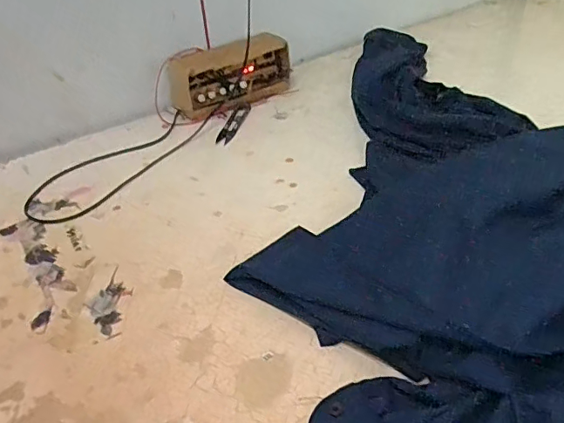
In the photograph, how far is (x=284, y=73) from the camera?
794mm

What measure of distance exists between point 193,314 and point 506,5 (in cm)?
98.3

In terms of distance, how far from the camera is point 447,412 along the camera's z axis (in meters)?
0.337

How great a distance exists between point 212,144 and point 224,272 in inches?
9.99

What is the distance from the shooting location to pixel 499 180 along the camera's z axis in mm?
462

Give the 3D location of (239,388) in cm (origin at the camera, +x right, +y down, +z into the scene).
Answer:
(-3.3, 13.5, 38.8)

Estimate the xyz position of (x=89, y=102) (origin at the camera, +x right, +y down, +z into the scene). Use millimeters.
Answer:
(-280, -158, 731)

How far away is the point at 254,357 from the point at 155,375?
0.264 ft

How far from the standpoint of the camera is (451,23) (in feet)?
3.235

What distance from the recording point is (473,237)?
42.5cm

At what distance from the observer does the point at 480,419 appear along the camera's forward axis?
0.327m

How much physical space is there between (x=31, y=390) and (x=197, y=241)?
20.1 centimetres

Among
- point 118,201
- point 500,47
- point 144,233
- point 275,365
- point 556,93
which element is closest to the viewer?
point 275,365

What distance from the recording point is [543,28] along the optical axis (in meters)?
0.930

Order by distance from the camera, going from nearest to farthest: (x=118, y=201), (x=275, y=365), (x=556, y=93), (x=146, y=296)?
(x=275, y=365)
(x=146, y=296)
(x=118, y=201)
(x=556, y=93)

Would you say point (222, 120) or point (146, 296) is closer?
point (146, 296)

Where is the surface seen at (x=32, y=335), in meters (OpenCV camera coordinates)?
(-0.219, 0.109, 0.442)

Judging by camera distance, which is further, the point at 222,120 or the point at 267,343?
the point at 222,120

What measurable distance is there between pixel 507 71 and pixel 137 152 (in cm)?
57.5

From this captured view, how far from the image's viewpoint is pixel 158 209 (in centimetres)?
57.7

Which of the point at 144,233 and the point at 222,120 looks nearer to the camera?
the point at 144,233

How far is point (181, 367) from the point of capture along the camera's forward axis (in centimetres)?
40.5

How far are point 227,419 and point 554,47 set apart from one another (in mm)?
817
